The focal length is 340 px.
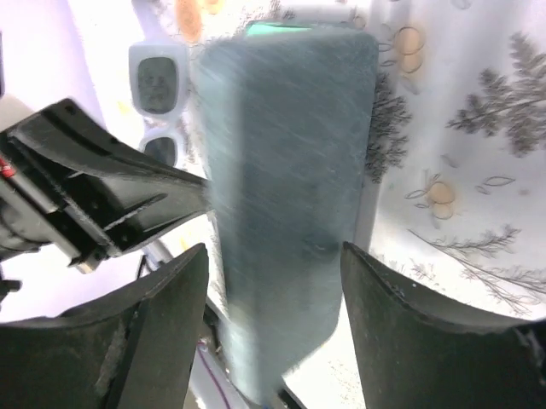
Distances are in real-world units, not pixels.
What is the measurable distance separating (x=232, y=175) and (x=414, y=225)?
0.093m

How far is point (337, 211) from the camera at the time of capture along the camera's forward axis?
0.130m

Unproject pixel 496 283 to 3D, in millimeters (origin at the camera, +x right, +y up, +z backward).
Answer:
(86, -29, -129)

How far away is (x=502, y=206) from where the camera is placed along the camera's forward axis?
0.386ft

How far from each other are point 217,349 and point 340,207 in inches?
18.25

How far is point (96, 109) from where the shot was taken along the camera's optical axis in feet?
2.043

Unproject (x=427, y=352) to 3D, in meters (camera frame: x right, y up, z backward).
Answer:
(0.029, -0.027, -0.062)

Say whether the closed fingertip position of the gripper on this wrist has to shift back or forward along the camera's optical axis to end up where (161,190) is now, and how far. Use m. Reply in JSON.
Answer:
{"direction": "forward", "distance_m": 0.066}

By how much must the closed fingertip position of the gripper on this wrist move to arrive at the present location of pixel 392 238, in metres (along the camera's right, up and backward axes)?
(0.059, 0.005, -0.014)

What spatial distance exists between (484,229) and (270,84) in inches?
3.85

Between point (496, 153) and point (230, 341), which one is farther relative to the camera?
point (230, 341)

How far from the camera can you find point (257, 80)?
85mm

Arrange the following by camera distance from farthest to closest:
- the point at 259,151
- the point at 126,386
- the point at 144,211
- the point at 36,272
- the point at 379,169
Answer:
the point at 36,272, the point at 144,211, the point at 379,169, the point at 259,151, the point at 126,386

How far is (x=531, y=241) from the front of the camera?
11.4 centimetres

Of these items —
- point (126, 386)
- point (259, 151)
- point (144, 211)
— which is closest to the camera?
point (126, 386)

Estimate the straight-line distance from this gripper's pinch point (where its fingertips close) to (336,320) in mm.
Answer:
60

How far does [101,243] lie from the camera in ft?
0.733

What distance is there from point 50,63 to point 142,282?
2.070 ft

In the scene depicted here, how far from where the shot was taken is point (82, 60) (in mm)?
580

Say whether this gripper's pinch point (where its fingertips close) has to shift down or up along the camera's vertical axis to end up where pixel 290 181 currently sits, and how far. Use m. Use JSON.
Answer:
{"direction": "up", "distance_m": 0.028}

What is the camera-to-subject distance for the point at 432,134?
0.129 m

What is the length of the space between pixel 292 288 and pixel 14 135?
6.84 inches

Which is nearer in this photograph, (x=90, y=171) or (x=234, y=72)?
(x=234, y=72)

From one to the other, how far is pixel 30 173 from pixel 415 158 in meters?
0.207

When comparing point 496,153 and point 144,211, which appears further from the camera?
point 144,211

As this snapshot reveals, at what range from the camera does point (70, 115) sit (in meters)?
0.212

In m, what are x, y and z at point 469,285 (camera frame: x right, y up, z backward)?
(0.081, -0.033, -0.139)
